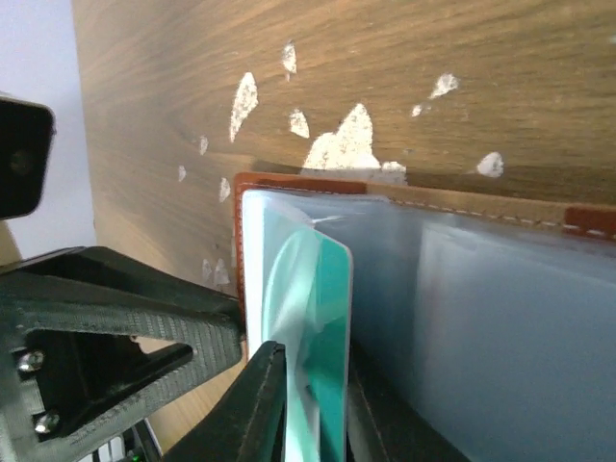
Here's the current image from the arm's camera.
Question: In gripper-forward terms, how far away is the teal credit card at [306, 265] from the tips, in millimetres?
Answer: 7 millimetres in the pointing direction.

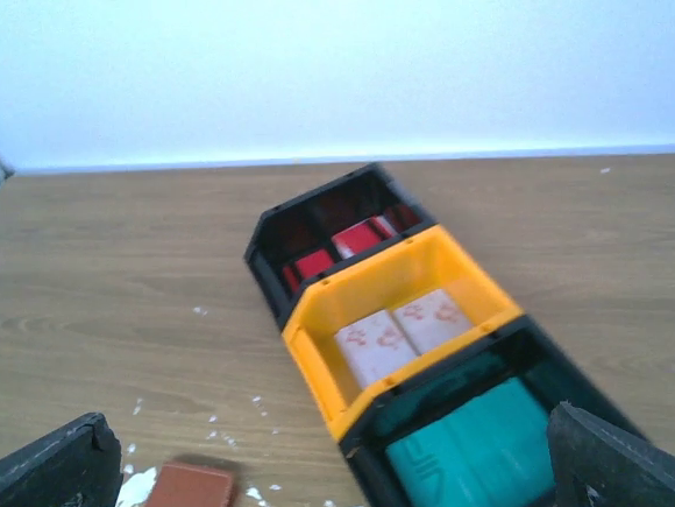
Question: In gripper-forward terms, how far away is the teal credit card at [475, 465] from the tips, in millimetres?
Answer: 187 millimetres in the pointing direction.

